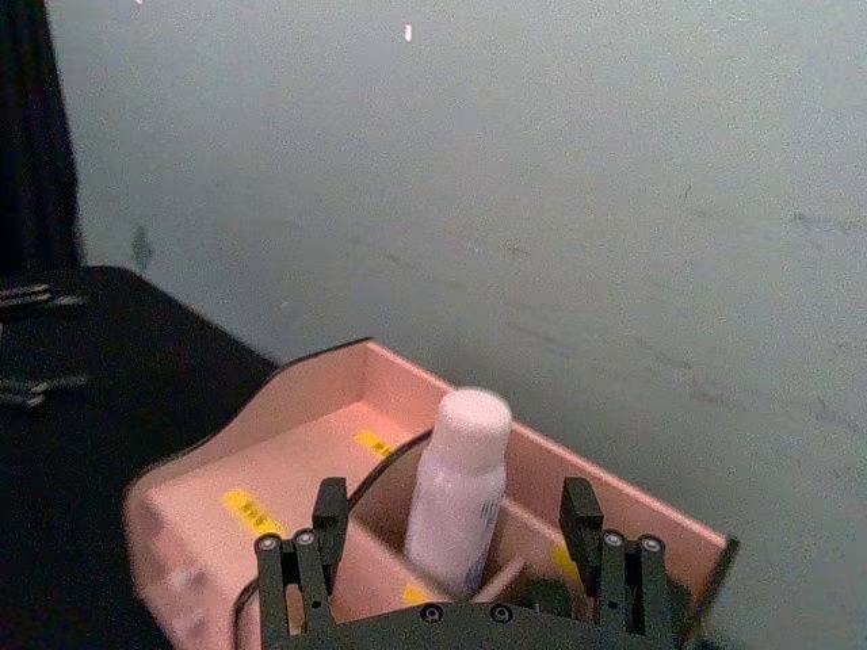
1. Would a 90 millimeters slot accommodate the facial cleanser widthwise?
Yes.
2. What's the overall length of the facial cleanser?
101 millimeters.
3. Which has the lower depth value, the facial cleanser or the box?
The facial cleanser.
